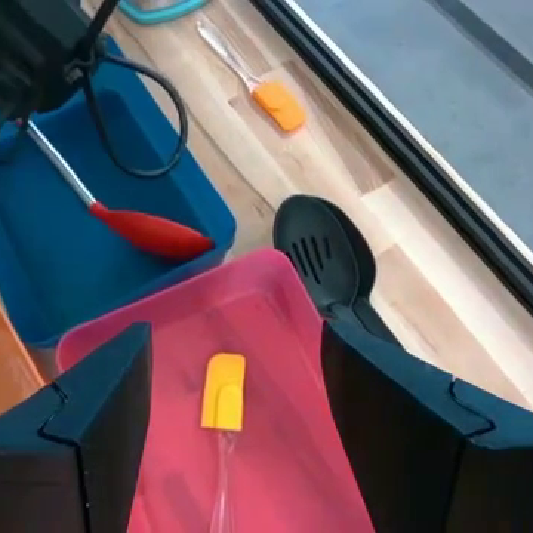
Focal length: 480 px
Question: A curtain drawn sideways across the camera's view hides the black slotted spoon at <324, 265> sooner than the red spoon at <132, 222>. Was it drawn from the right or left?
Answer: Right

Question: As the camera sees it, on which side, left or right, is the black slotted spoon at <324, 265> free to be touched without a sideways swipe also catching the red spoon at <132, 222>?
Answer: Right

